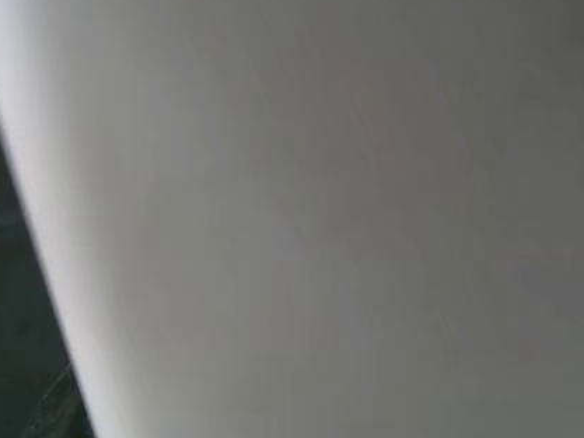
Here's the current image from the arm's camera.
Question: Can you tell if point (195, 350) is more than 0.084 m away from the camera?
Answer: no

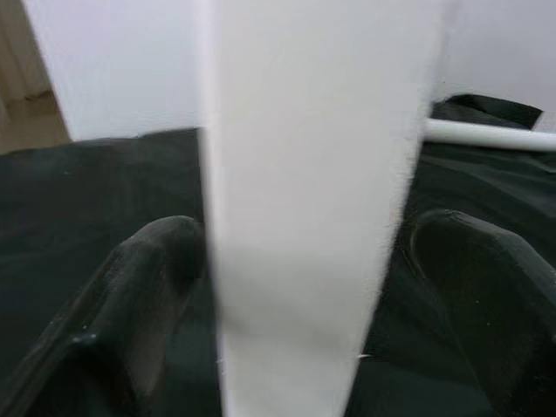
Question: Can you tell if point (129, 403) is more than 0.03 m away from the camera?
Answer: yes

